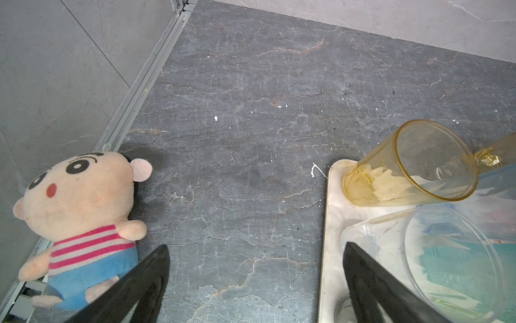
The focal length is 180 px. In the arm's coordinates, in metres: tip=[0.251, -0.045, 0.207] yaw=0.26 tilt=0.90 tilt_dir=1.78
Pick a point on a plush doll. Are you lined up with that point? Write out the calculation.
Plush doll: pixel (81, 213)
Going straight down, the gripper lands at: (249, 248)
Error right in the picture ≈ -0.192 m
Error up in the picture ≈ 0.036 m
Picture right, in the arm's axes = (cos(yaw), sin(yaw)) = (cos(0.26), sin(0.26)) = (0.966, 0.257)
Picture up, in the arm's axes = (-sin(yaw), cos(yaw)) = (-0.257, 0.966)
Move = error right × picture right + error up × picture up = -0.192 × (0.966, 0.257) + 0.036 × (-0.257, 0.966) = (-0.195, -0.015) m
New position = tip + move = (0.251, -0.045) + (-0.195, -0.015) = (0.056, -0.060) m
Distance to move = √((-0.195)² + (-0.015)²) = 0.196 m
Lined up (within 0.02 m)? 0.196 ≥ 0.02, so no
